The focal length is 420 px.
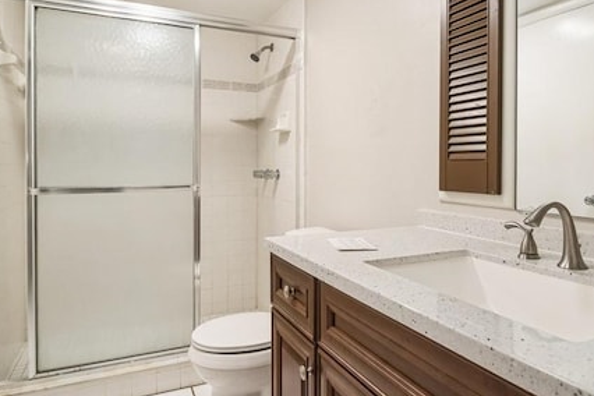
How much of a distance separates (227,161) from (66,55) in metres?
1.39

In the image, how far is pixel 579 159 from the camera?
3.44 feet

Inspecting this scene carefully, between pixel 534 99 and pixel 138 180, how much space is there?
6.29 ft

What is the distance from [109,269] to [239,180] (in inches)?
51.2

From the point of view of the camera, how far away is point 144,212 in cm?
231

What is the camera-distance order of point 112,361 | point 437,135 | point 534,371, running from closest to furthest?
1. point 534,371
2. point 437,135
3. point 112,361

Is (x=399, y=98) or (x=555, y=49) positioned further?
(x=399, y=98)

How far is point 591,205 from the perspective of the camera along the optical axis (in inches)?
40.2

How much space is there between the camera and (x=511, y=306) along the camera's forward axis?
1028mm

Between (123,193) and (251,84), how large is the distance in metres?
1.52

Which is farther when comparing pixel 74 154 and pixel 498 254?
pixel 74 154

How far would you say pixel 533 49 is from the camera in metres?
1.14

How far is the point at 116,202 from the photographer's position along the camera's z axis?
225 centimetres

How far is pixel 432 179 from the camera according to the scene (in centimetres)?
154

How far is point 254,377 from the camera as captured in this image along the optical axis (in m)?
1.76

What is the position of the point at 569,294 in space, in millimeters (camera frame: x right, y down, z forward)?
(613, 217, 903)

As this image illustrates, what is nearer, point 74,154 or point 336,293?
point 336,293

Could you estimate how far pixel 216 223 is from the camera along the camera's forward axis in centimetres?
329

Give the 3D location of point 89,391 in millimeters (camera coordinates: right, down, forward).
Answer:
(-1014, 949, 2171)

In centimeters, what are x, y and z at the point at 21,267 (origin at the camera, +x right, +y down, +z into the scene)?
(-143, 36, 229)

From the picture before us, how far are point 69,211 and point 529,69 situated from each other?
2.12 metres

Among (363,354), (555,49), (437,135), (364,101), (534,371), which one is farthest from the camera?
(364,101)

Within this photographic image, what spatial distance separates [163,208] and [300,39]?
1301 mm
